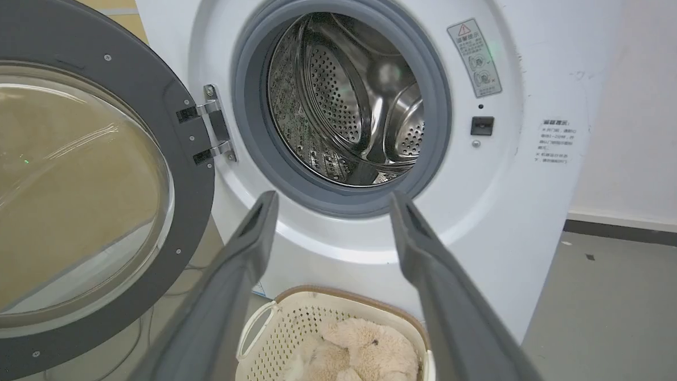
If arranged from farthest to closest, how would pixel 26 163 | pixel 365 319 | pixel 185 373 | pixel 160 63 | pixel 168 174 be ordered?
pixel 365 319 > pixel 168 174 > pixel 160 63 > pixel 26 163 > pixel 185 373

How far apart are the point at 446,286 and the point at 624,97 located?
858 millimetres

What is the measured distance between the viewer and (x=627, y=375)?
19.50 inches

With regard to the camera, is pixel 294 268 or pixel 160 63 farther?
pixel 294 268

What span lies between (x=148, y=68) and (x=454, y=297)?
1.479 feet

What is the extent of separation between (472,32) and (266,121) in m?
0.350

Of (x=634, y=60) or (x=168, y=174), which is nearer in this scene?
(x=168, y=174)

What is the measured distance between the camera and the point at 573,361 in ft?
1.744

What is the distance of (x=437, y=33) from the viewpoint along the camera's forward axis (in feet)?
0.953

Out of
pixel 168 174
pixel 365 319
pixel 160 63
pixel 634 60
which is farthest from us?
pixel 634 60

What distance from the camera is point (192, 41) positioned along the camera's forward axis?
0.405 metres

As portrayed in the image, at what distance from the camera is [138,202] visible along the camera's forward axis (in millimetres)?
399

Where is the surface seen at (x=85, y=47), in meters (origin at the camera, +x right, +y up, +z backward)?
(-0.296, 0.167, -0.298)

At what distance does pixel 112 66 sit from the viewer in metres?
0.325

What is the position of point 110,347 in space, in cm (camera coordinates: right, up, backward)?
(-57.2, -39.6, -66.2)

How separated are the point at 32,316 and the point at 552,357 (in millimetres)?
850

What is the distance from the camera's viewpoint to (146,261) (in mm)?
424

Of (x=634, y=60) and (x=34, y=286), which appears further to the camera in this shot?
(x=634, y=60)

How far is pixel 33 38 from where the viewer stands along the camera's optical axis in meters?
0.259

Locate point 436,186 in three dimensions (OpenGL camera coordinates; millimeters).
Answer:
(131, 6, -380)

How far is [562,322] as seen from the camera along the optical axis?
23.76 inches

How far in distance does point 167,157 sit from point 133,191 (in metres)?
0.067

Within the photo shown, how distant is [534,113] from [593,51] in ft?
0.216
